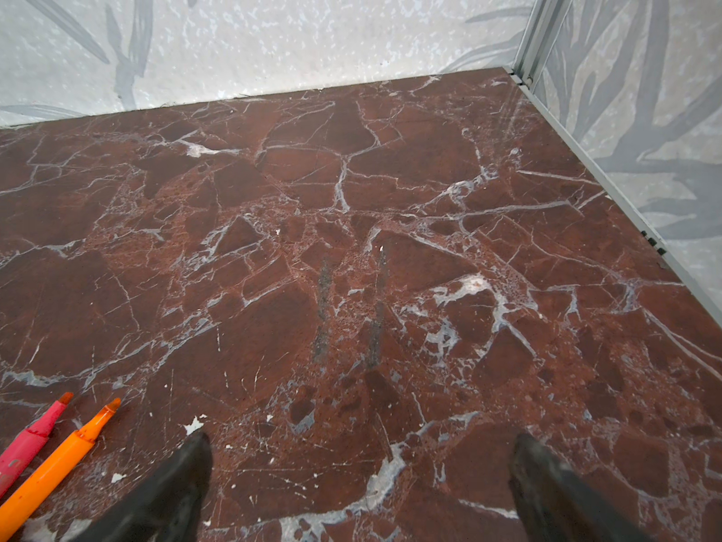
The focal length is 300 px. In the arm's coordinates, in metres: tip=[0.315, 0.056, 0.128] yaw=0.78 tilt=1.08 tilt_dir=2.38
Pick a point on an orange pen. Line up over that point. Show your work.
Orange pen: at (18, 509)
Where the gripper would land: (363, 474)
Gap right in the picture: about -0.205 m
Gap up in the picture: about -0.015 m
Picture right, in the arm's axes = (cos(yaw), sin(yaw)) = (cos(0.78), sin(0.78)) = (0.711, 0.703)
Picture up, in the arm's axes = (-sin(yaw), cos(yaw)) = (-0.703, 0.711)
Move = gap right * picture right + gap up * picture up = -0.205 * (0.711, 0.703) + (-0.015) * (-0.703, 0.711) = (-0.135, -0.155) m
Goal = tip + move = (0.315, 0.056) + (-0.135, -0.155) = (0.180, -0.099) m
Length of the move = sqrt((-0.135)^2 + (-0.155)^2) = 0.206 m
Lined up to begin with (within 0.02 m)? 0.206 >= 0.02, so no
